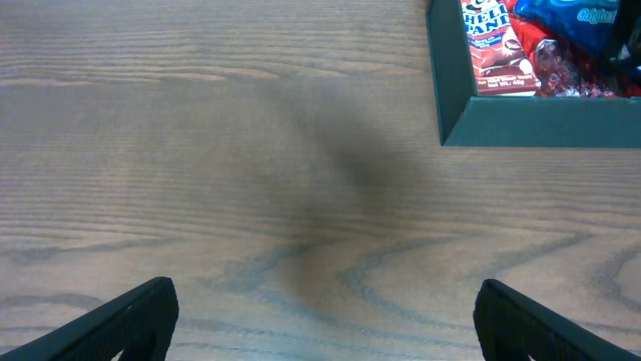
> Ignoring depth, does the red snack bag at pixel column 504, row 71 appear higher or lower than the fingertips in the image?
higher
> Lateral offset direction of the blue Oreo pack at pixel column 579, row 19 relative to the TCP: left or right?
right
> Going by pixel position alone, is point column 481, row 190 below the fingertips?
no
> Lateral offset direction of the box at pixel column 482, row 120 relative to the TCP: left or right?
right
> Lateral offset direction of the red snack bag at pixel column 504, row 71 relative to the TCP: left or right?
right
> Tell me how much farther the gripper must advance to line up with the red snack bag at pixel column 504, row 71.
about 22.8 cm
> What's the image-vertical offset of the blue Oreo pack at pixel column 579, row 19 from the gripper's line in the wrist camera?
7.5 cm up
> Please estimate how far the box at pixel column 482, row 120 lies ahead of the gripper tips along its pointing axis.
about 19.9 cm
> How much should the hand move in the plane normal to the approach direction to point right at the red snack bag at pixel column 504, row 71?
16.0 cm right / 3.3 cm up
